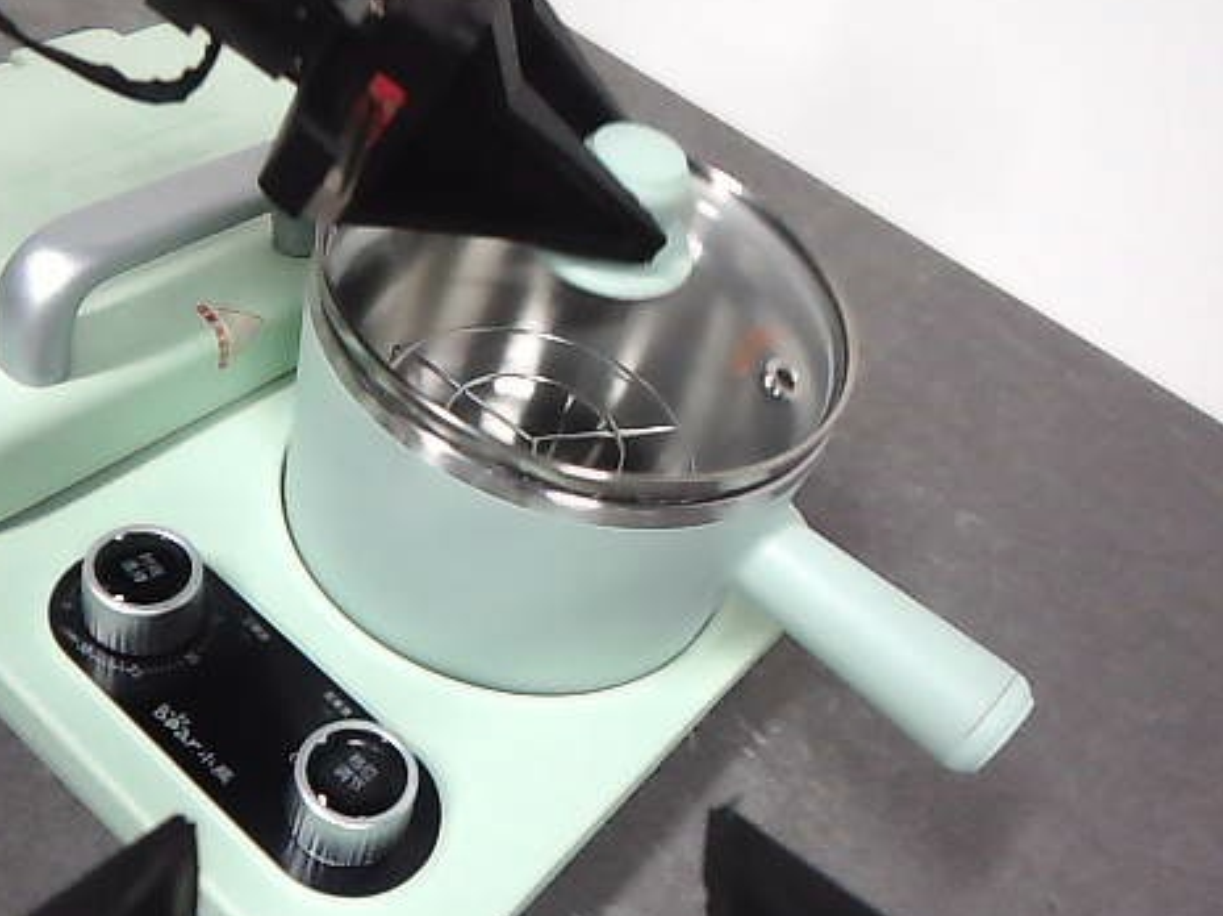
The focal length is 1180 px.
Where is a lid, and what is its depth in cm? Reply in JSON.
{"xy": [695, 438], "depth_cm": 36.9}
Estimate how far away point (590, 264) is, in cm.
31.5
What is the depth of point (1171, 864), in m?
0.437
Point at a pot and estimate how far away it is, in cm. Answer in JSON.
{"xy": [466, 538], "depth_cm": 31.0}
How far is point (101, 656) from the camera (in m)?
0.330
